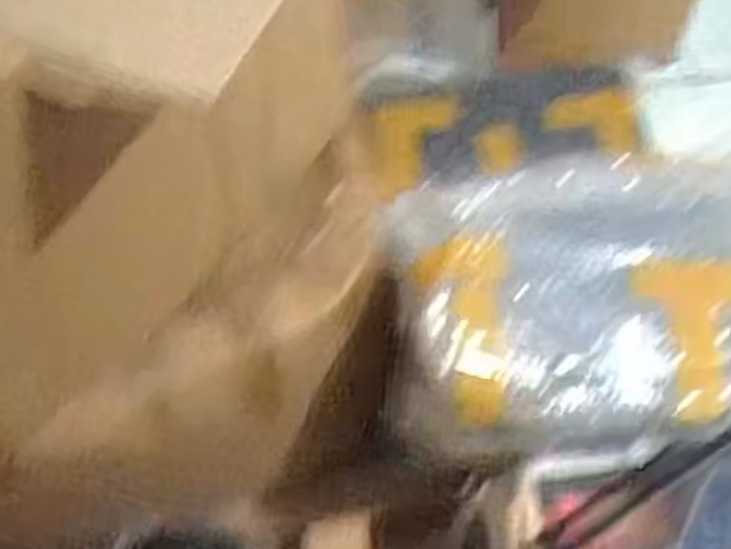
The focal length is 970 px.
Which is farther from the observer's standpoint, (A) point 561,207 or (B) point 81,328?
(A) point 561,207

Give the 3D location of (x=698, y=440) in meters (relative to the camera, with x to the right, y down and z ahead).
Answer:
(0.377, 0.188, 1.077)

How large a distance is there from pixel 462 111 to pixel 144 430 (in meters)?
0.673

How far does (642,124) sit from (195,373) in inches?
27.85

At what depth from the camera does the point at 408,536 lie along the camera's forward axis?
131.7 centimetres

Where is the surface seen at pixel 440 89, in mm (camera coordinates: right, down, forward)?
(107, -264, 1376)

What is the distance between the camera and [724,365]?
96.8 cm

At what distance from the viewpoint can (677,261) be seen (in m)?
1.032

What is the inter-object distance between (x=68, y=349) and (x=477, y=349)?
380mm

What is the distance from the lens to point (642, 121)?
4.326 ft

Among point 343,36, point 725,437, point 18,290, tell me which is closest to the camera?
point 18,290

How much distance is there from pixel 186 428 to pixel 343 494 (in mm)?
349

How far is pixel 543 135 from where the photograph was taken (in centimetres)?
127.6

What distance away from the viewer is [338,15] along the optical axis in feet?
3.886

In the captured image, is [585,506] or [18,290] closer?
[18,290]

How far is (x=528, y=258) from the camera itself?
3.331 feet

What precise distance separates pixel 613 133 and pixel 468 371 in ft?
1.662

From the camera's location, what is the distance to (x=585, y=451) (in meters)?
1.090

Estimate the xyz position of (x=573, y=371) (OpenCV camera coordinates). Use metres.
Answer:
(0.209, 0.098, 0.966)

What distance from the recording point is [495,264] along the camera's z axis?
0.993m

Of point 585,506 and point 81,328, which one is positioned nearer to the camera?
point 81,328

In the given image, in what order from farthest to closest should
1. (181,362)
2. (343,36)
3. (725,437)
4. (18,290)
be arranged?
(343,36) > (725,437) > (181,362) > (18,290)

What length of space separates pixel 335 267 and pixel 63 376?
325 millimetres
